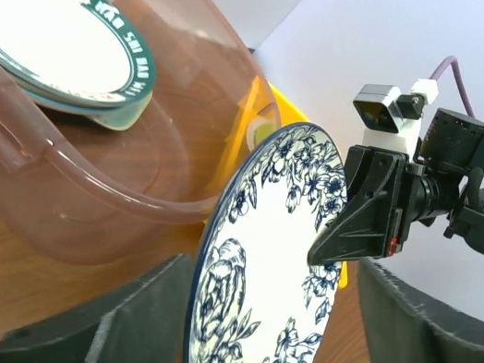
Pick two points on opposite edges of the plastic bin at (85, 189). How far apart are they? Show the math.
Physical size ≈ 34.3 cm
Edge pixels: (3, 218), (233, 30)
Apparent size = sqrt((233 - 3)^2 + (218 - 30)^2) = 297 px
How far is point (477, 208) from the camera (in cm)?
37.0
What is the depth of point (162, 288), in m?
0.114
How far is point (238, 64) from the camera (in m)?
0.486
